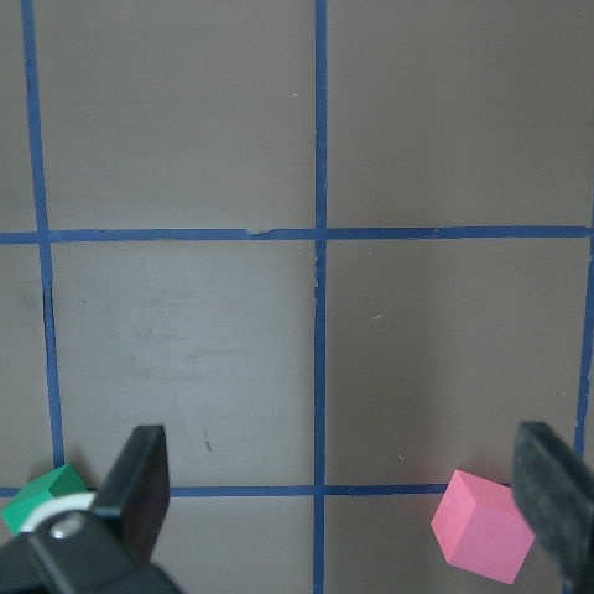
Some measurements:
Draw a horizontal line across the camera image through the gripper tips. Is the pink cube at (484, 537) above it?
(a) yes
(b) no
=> b
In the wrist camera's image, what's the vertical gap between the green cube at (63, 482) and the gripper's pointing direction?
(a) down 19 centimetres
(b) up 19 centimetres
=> a
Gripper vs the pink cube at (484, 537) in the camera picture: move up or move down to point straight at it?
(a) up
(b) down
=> b
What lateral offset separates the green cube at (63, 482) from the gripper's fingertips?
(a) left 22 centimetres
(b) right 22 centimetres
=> a
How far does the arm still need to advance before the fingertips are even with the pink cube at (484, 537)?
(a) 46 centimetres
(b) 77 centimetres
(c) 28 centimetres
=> c
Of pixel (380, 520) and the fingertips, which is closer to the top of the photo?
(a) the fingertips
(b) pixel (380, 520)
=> a
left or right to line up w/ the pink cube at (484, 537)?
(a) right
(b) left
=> a
